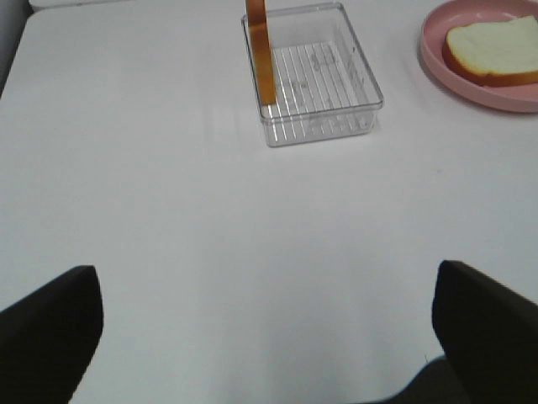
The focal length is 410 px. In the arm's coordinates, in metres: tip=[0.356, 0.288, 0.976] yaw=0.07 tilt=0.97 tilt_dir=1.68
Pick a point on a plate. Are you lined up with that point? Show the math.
Plate: pixel (516, 98)
Where the gripper would land, going straight down: below the image
Gap right in the image ≈ 0.262 m
Gap up in the image ≈ 0.292 m
Image right, in the arm's axes = (cos(yaw), sin(yaw)) = (cos(0.07), sin(0.07)) = (0.998, 0.070)
Image up, in the arm's axes = (-sin(yaw), cos(yaw)) = (-0.070, 0.998)
Move = gap right · image right + gap up · image up = 0.262 · (0.998, 0.070) + 0.292 · (-0.070, 0.998) = (0.241, 0.310) m
New position = tip + move = (0.356, 0.288) + (0.241, 0.310) = (0.597, 0.598) m
Distance to move = √(0.241² + 0.310²) = 0.393 m
Lined up (within 0.02 m)? 0.393 ≥ 0.02, so no
